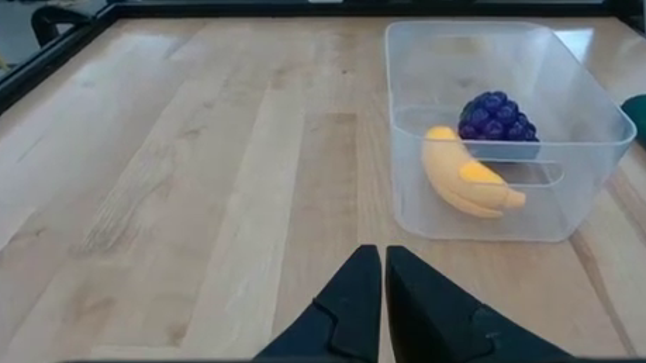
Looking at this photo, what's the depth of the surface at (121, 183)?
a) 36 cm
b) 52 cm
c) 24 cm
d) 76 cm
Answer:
a) 36 cm
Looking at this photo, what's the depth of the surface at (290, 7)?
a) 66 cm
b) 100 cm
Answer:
a) 66 cm
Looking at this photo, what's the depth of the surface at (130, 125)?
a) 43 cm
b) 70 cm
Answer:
a) 43 cm
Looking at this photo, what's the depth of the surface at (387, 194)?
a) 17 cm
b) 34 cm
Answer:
b) 34 cm
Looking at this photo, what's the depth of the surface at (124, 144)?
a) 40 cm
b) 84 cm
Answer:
a) 40 cm
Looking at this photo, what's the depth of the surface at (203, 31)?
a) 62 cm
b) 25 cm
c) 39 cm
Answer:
a) 62 cm
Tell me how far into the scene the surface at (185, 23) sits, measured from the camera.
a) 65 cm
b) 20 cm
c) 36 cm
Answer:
a) 65 cm
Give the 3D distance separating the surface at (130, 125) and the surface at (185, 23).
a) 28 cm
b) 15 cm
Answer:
a) 28 cm
